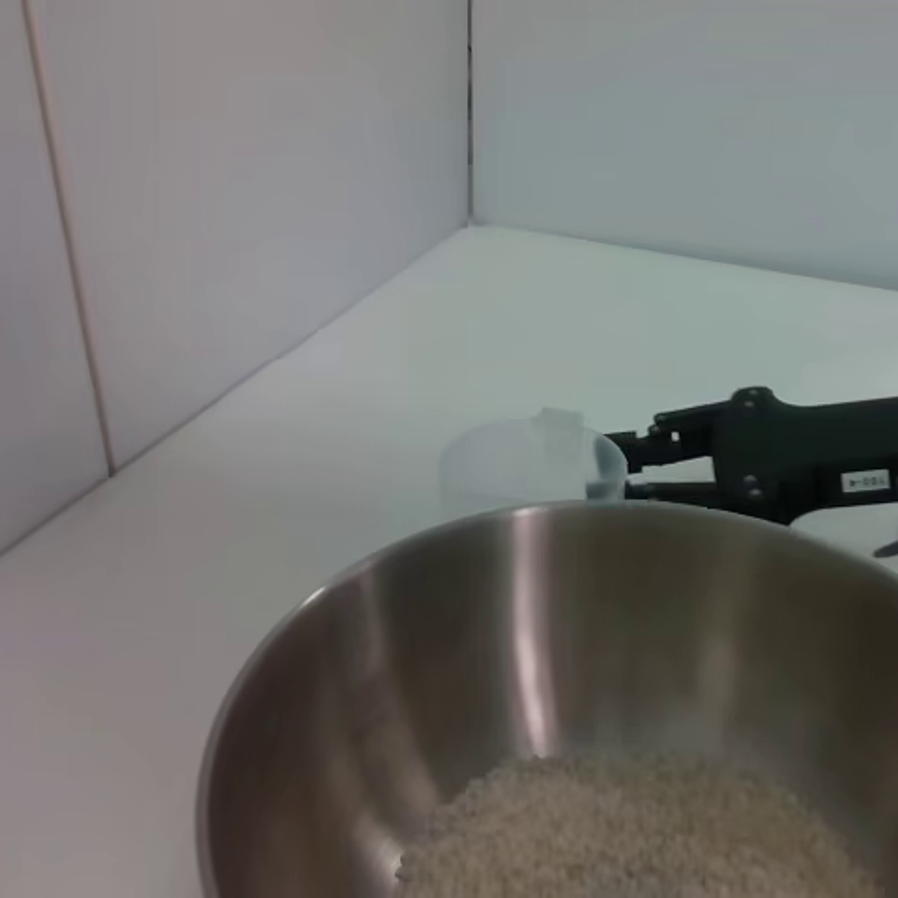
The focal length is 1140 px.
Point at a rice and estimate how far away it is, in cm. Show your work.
Pixel: (593, 824)
Endpoints: (429, 826), (827, 826)
Apparent size = 827 - 429 = 398 px
Physical size: about 12.7 cm
Depth = focal length * physical size / apparent size = 1140 * 12.7 / 398 = 36.4 cm
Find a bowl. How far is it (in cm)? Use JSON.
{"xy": [547, 631], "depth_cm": 38.7}
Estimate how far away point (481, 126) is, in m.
0.813
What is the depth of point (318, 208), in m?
0.651
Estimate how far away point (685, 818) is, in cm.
37.1
